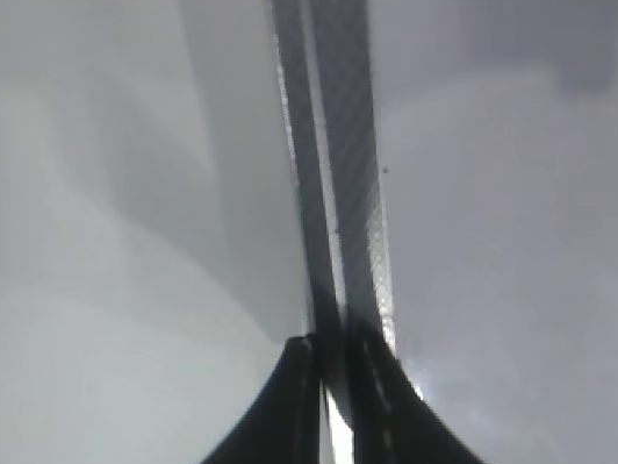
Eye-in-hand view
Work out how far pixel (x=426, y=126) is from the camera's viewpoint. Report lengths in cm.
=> 10 centimetres
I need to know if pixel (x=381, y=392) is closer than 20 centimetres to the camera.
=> yes
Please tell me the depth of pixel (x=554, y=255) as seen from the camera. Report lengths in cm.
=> 11 centimetres
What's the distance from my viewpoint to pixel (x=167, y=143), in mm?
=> 116 millimetres
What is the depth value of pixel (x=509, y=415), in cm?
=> 13 centimetres
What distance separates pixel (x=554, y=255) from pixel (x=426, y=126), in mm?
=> 38 millimetres
